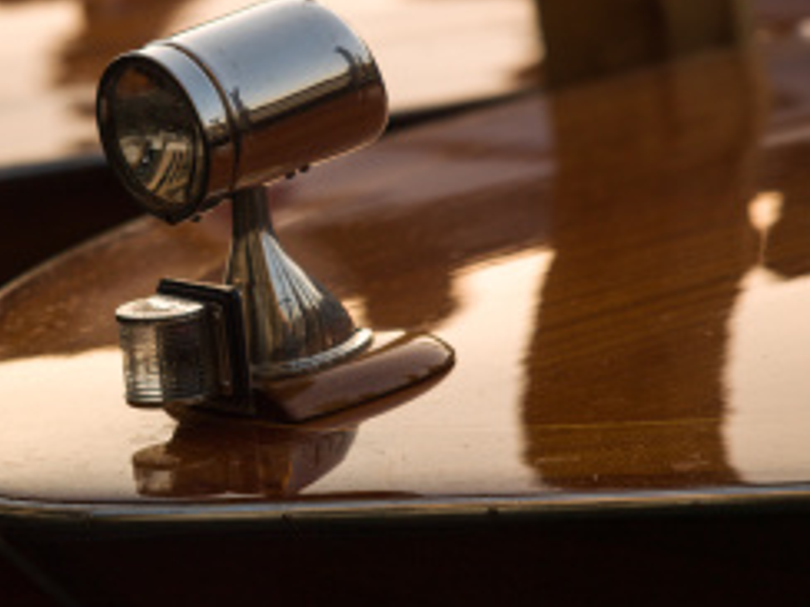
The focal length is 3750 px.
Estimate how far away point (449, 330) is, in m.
2.521
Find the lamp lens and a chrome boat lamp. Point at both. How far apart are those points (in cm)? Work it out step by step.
Lamp lens: pixel (154, 137), depth ≈ 240.8 cm
Chrome boat lamp: pixel (234, 154), depth ≈ 237.5 cm
Gap across the image ≈ 5.4 cm
Depth gap = 240.8 − 237.5 = 3.3 cm
Straight-line distance = √(gap across the image² + depth gap²) = √(5.4² + 3.3²) = 6.3 cm
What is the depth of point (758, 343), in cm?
241.5
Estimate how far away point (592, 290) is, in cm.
257.9
